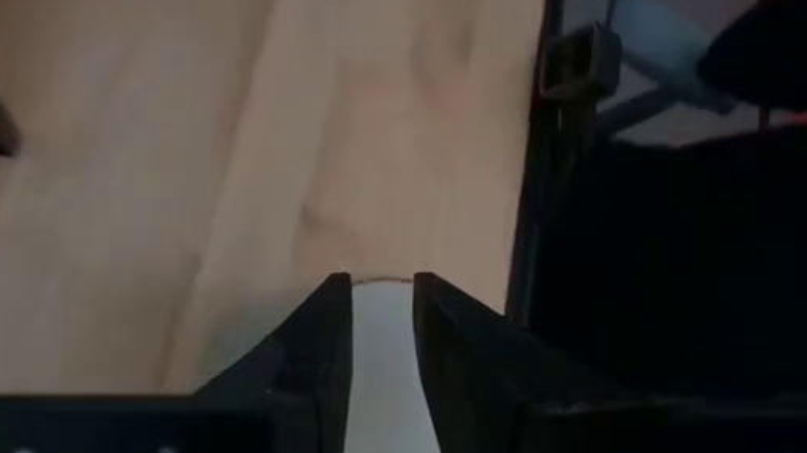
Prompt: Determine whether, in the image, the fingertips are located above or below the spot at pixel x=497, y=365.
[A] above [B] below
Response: [A] above

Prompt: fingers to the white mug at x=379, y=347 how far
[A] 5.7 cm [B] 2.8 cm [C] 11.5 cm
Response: [A] 5.7 cm

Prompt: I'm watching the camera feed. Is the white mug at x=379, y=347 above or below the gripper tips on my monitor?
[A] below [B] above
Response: [A] below

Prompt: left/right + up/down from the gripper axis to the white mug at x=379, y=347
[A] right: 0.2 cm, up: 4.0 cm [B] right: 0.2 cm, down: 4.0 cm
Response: [B] right: 0.2 cm, down: 4.0 cm

